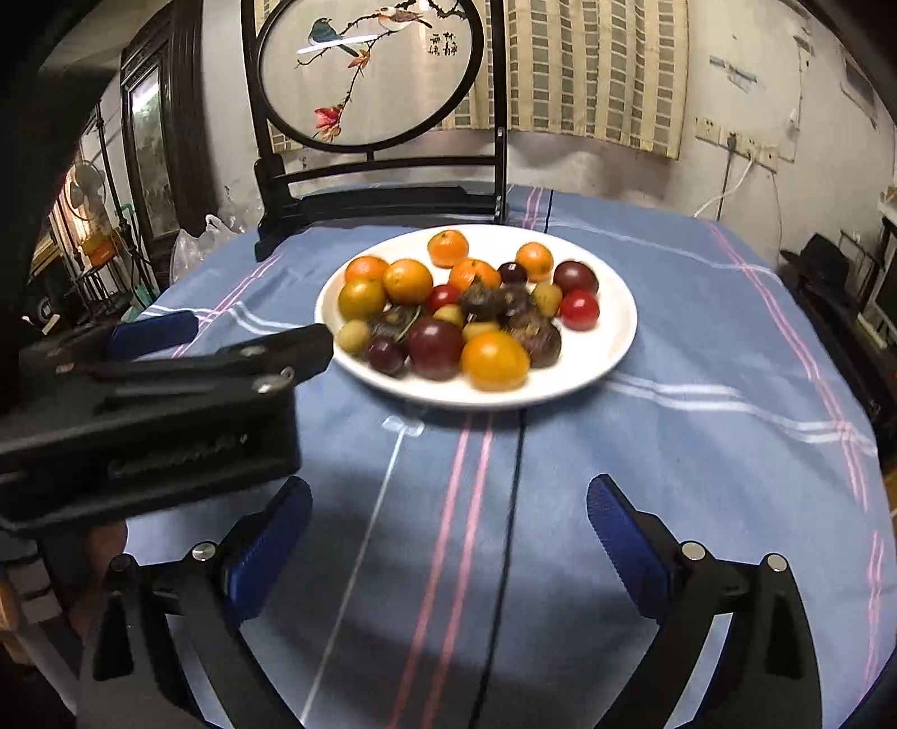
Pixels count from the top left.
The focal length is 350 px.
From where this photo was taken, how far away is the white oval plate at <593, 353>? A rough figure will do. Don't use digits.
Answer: twenty-three centimetres
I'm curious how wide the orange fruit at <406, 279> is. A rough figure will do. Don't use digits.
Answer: four centimetres
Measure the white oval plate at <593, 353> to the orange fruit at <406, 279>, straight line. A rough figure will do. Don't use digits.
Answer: fourteen centimetres
